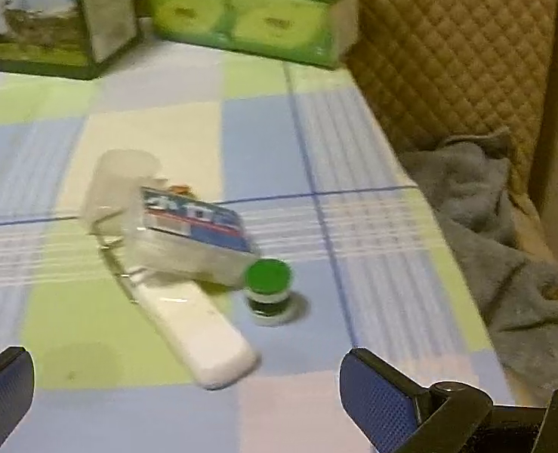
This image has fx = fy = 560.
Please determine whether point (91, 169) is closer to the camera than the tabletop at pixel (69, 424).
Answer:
no
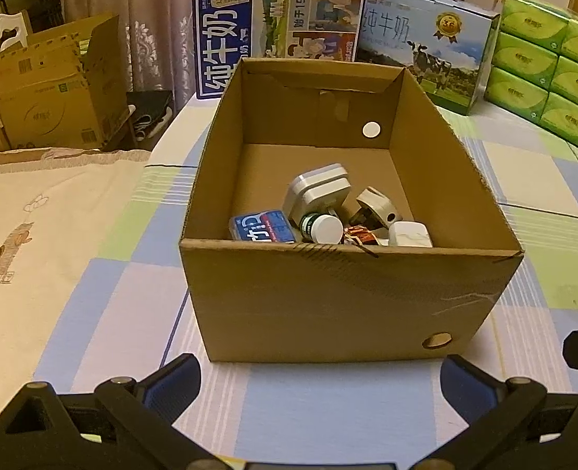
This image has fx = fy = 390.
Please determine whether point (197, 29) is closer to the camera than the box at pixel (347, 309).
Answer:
no
